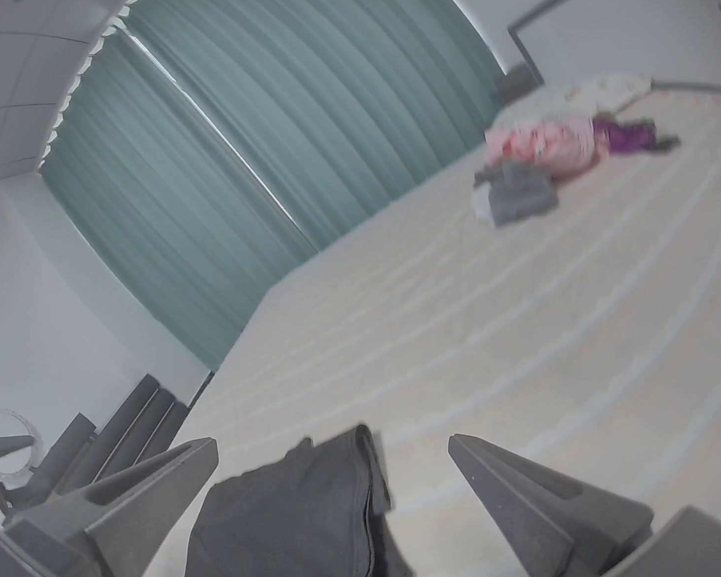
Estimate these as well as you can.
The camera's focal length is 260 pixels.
Q1. What distance is pixel (x=167, y=320) from the camera at, in metres? Roughly is fine. Digits only.
A1. 2.0

Q2. I want to know how far pixel (x=290, y=527) is from pixel (x=333, y=158). [metres] Roughly is fine. Digits only.
A2. 1.7

Q3. What distance is pixel (x=333, y=158) from the camera at, in metres? Roughly is fine. Digits only.
A3. 1.5

Q4. camera to pixel (x=139, y=291) distance pls
[metres] Roughly is fine. Digits only.
A4. 1.8

